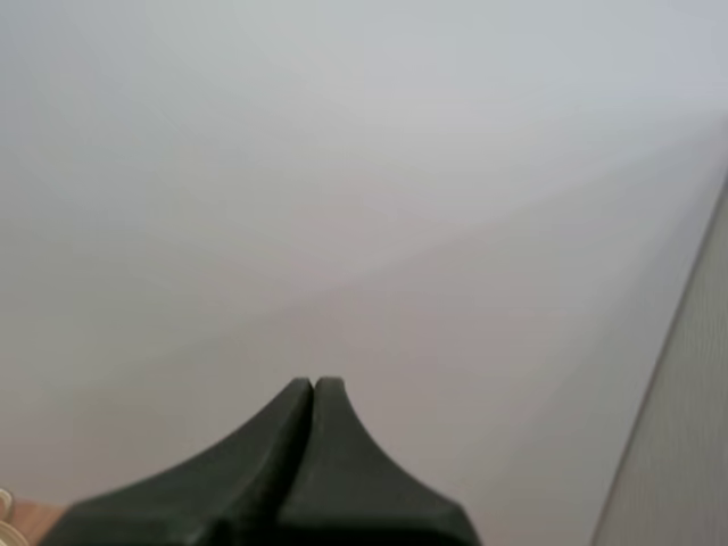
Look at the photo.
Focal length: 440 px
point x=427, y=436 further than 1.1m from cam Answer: No
